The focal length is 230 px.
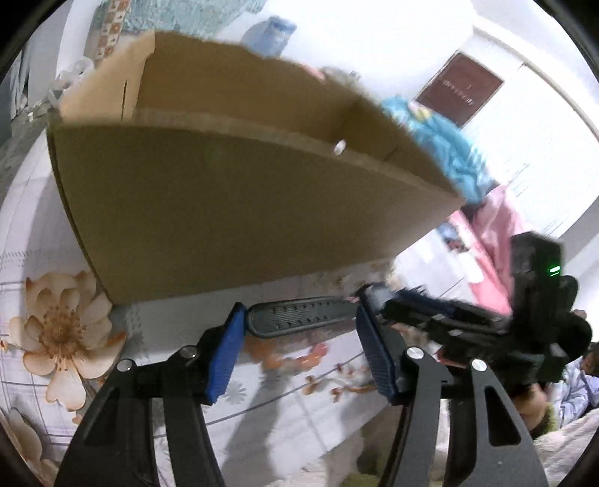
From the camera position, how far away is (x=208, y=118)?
0.238m

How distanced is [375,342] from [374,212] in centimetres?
7.2

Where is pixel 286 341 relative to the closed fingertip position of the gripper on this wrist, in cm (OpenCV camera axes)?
(-0.9, 2.5, 1.6)

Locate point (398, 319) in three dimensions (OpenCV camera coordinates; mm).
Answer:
(82, 55, 173)

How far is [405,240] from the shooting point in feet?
0.718

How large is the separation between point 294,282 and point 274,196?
10.8 cm

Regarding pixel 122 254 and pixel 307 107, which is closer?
pixel 122 254

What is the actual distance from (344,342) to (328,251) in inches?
2.93

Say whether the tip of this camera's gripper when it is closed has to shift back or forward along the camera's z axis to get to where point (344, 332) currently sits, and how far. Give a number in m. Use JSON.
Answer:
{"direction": "forward", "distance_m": 0.043}

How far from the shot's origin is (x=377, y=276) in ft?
0.764

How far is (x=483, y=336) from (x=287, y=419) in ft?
0.461

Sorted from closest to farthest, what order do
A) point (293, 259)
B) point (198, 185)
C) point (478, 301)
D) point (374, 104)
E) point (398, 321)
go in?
point (198, 185)
point (293, 259)
point (398, 321)
point (374, 104)
point (478, 301)

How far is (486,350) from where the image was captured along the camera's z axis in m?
0.099

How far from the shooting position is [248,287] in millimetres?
155

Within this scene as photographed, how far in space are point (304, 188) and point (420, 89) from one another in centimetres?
337.3

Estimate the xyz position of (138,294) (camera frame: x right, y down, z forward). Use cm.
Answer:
(-8.8, 2.2, 10.1)

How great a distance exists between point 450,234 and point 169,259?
1.478 feet

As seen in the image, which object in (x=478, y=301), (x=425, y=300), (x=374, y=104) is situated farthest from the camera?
(x=478, y=301)

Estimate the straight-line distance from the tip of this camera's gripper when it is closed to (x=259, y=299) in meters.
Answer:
0.037

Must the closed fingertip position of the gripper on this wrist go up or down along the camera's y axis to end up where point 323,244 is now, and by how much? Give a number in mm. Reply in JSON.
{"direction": "up", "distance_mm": 40}

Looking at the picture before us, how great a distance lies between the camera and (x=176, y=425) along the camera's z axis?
0.041 m

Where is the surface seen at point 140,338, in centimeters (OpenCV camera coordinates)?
(-9.0, 4.8, 10.0)

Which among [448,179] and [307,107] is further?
[307,107]

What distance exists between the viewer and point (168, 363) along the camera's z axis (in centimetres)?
6.4

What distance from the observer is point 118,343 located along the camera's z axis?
91mm

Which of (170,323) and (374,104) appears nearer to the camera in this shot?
(170,323)

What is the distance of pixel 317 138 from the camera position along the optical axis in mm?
330
